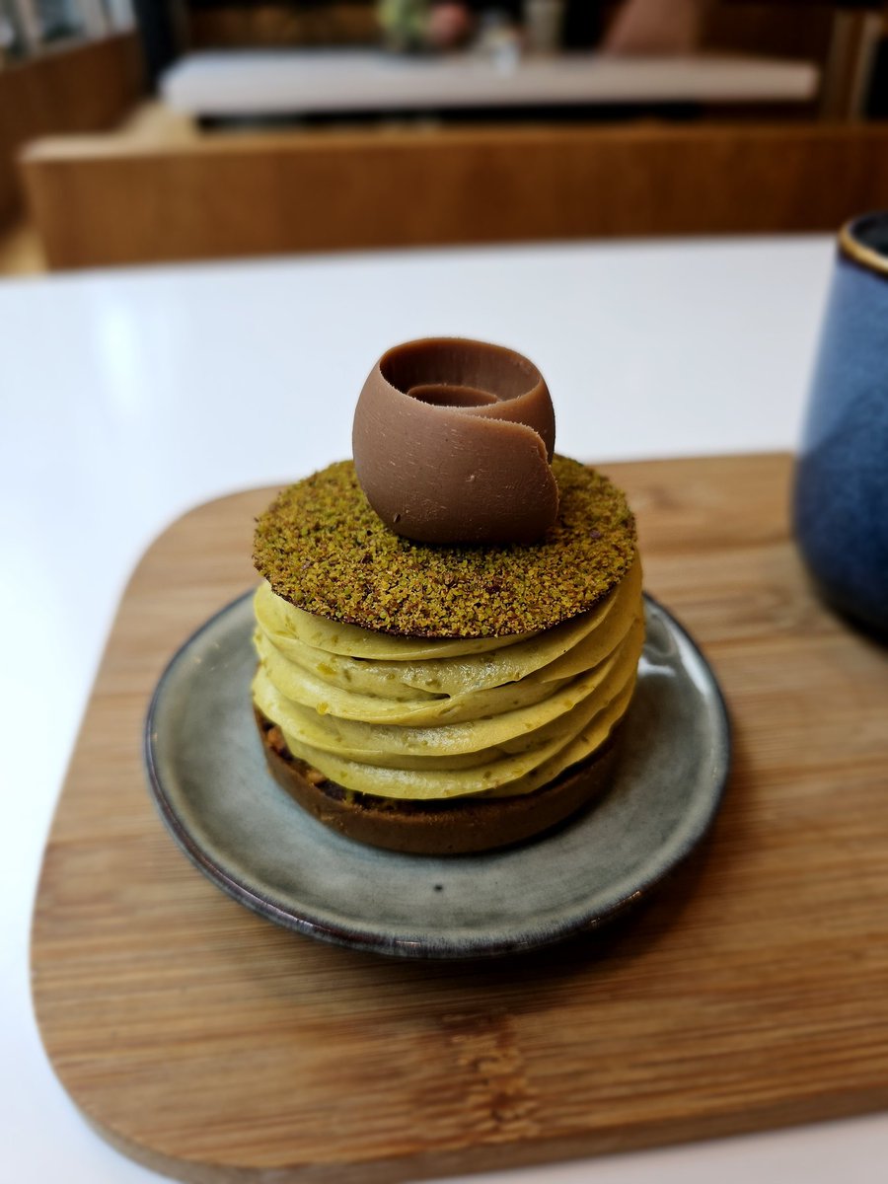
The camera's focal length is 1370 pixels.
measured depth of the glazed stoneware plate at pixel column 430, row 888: 27.2 cm
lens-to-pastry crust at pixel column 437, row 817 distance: 27.3 cm
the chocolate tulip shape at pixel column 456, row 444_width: 4.3 cm
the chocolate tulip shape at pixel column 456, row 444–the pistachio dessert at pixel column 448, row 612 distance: 3.3 cm
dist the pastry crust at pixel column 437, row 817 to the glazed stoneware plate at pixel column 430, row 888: 1.4 cm
